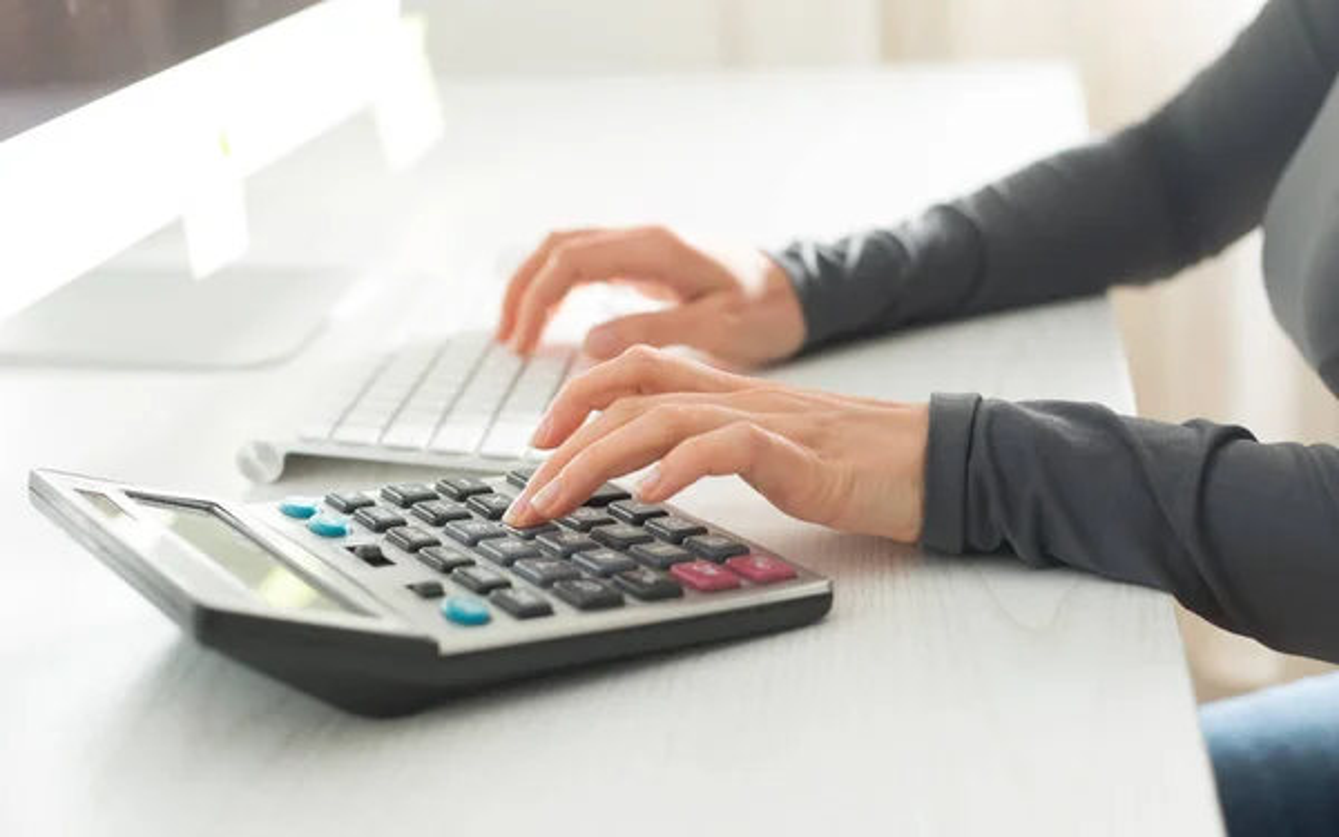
What's the 3D distance the calculator display screen at (244, 559) to the black calculator at (431, 579) (cm)? No need to be exact. Format: JSON Answer: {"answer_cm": 6}
What's the 3D distance the spot at pixel (179, 193) to the spot at pixel (1190, 539) (cm)? No need to be exact. Format: JSON Answer: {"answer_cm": 42}
What's the 3D distance the spot at pixel (748, 297) to the spot at pixel (1279, 539) (cm)? No need to be exact. Format: JSON Answer: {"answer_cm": 31}
The spot at pixel (1279, 539) closer than the spot at pixel (748, 297)? Format: JSON Answer: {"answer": true}
